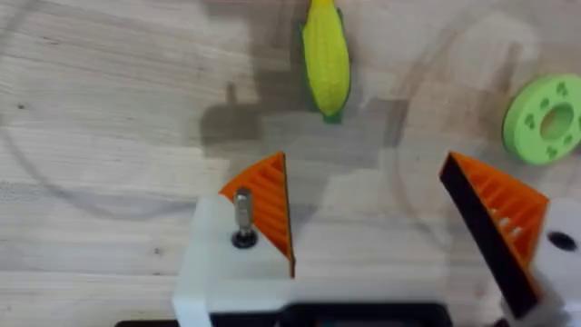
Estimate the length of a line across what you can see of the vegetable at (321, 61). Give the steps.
Physical size ≈ 3.7 cm
Opposite edges: (304, 64), (349, 58)
Size in the image = √((349 - 304)² + (64 - 58)²) = 45 px
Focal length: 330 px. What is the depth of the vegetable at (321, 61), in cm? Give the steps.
Distance from the camera = focal length × physical size / size in the image = 330 × 3.7 / 45 = 27.1 cm
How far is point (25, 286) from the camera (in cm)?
29.4
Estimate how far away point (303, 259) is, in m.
0.341
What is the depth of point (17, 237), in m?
0.280
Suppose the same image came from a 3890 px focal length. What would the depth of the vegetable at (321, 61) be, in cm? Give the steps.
Distance from the camera = focal length × physical size / size in the image = 3890 × 3.7 / 45 = 319.8 cm
